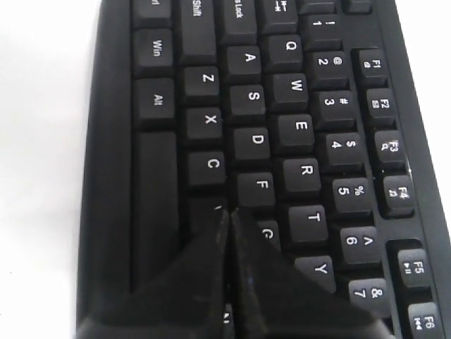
For alignment with the keyboard seen at column 275, row 109, is a left correction of the hand required? -> No
Along the approach vector, what's the offset from the TCP to the keyboard seen at column 275, row 109? (in inches) Just the number. -> 1.8
